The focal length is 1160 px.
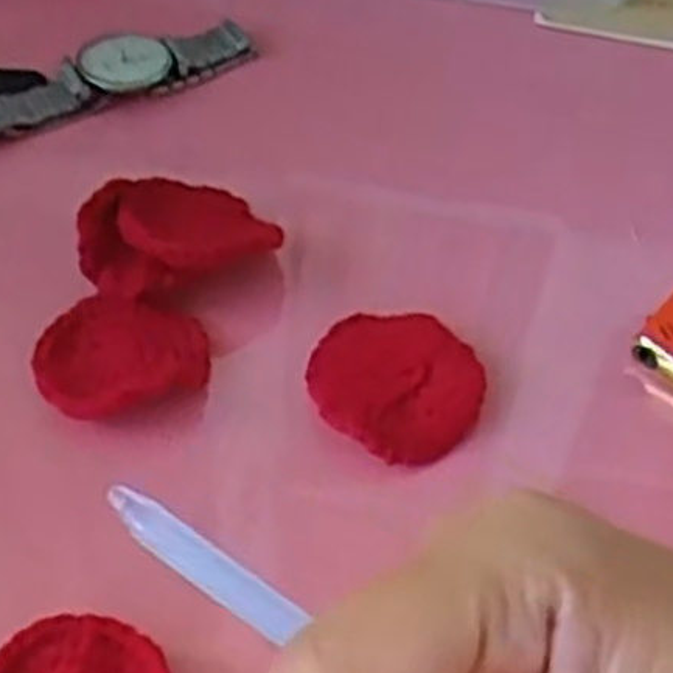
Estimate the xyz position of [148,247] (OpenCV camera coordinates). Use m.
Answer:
(-0.055, -0.026, 0.338)

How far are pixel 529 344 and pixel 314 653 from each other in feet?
2.568

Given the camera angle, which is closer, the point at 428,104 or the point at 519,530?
the point at 519,530

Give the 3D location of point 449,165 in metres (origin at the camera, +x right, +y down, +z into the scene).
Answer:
(0.079, -0.119, 0.807)

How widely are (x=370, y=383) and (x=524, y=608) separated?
153 mm

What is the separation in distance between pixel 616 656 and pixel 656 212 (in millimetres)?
703

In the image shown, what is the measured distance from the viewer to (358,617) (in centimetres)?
17.7

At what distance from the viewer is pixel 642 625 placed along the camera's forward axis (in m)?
0.184

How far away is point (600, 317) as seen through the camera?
3.036 ft

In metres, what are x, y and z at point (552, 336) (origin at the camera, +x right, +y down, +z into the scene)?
(0.173, 0.000, 0.938)

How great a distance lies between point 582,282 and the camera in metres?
0.899

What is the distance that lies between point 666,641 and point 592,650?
1.2 cm

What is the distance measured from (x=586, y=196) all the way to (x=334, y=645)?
27.50 inches

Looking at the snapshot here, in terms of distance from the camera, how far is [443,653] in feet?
0.566

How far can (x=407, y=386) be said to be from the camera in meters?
0.329

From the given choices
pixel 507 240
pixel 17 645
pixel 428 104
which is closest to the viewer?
pixel 17 645

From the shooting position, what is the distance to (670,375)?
1.107 ft

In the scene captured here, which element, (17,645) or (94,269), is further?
(94,269)

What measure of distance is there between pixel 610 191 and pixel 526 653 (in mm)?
685

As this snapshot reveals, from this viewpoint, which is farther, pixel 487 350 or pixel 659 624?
pixel 487 350

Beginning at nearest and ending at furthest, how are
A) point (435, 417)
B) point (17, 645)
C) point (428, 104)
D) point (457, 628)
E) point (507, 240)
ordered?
point (457, 628) → point (17, 645) → point (435, 417) → point (428, 104) → point (507, 240)

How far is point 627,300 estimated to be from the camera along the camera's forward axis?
2.993ft

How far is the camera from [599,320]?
0.927 meters
